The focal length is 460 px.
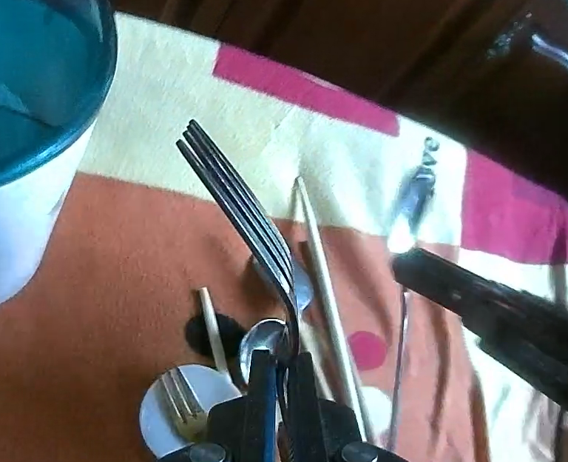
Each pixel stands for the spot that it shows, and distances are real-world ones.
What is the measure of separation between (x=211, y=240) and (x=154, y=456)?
0.132 meters

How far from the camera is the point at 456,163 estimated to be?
0.391 m

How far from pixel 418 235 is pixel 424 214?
0.068 feet

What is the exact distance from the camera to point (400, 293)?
0.327m

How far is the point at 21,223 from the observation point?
140mm

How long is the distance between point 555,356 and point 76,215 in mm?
239

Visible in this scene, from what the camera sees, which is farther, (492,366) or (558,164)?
(558,164)

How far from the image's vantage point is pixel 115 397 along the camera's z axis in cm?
19.7

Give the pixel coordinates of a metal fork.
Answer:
(242,211)

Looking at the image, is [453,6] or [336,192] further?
[453,6]

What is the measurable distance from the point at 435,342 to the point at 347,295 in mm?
85

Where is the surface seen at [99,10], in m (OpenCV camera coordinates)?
(-0.068, -0.083, 0.146)

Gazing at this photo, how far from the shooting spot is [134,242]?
248 mm

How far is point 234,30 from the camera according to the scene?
26.15 inches

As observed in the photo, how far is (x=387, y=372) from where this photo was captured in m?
0.287

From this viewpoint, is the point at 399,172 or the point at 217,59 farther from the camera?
the point at 399,172

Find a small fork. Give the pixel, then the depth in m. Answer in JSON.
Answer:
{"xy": [180, 402], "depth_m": 0.207}

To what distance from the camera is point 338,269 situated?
0.310m

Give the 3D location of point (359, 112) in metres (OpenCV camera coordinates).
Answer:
(0.058, -0.092, 0.344)
